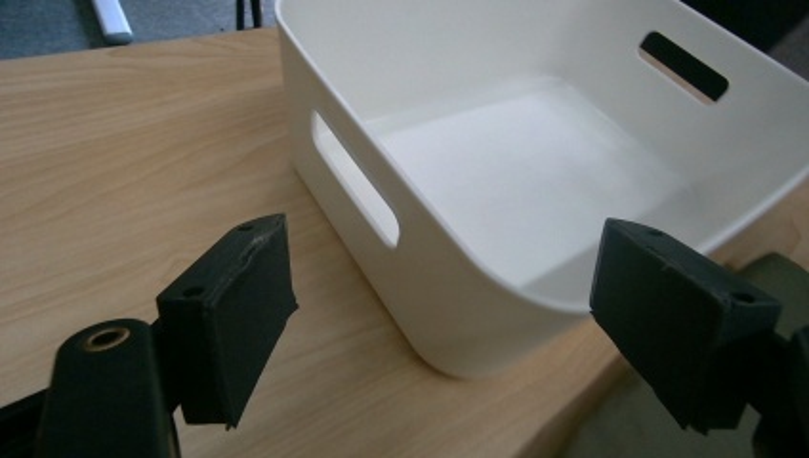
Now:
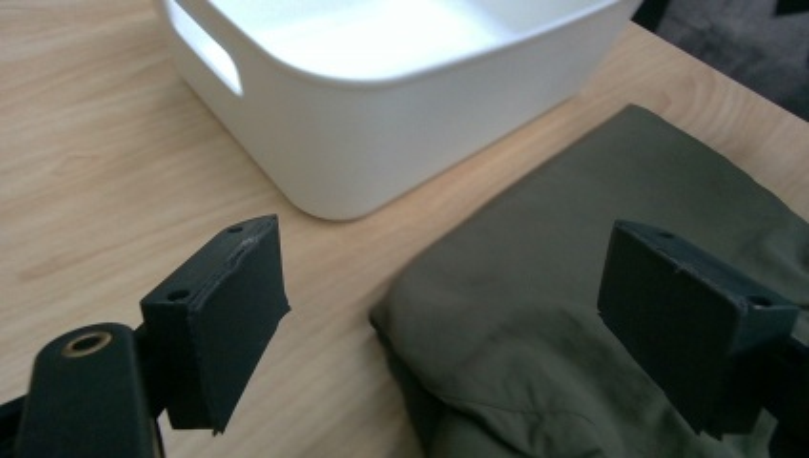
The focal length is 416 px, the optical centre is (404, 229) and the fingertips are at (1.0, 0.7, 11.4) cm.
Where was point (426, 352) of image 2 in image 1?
out of view
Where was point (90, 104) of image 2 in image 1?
[199, 192]
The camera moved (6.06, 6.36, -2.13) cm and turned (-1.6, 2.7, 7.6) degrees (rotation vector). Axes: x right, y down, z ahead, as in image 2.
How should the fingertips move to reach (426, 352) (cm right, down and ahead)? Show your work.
In image 1: out of view, so can't triangulate
Depth by eye ~ 15.8 cm
Right of the camera = (x - centre x) * depth / focal length = (426 - 404) * 15.8 / 416 = 0.8 cm
Down from the camera = (y - centre y) * depth / focal length = (352 - 229) * 15.8 / 416 = 4.7 cm
From the fingertips = (right, down, depth) - fingertips = (0.8, 4.7, 15.8) - (1.0, 0.7, 11.4) = (-0.2, 4.0, 4.4) cm
Between the fingers? no
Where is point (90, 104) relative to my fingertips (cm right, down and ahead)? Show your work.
In image 1: (199, 192)
Lens distortion: small
Corrected for the turn = (199, 192) rotated by (1.6, -2.7, -7.6) degrees = (170, 209)
Shift in y = 209 - 104 = 105 px
Pixels from centre = 209 - 229 = -20 px
Depth = (focal length * move down - pixels from centre * move ahead) / shift = (416 * 6.36 - (-20) * (-2.13)) / 105 = (2645.76 - 42.6) / 105 = 2603.16 / 105 = 24.8 cm
Right of the camera ~ -18.9 cm
Down from the camera ~ -7.6 cm
From the fingertips = (right, down, depth) - fingertips = (-18.9, -7.6, 24.8) - (1.0, 0.7, 11.4) = (-19.9, -8.3, 13.4) cm
Between the fingers? no
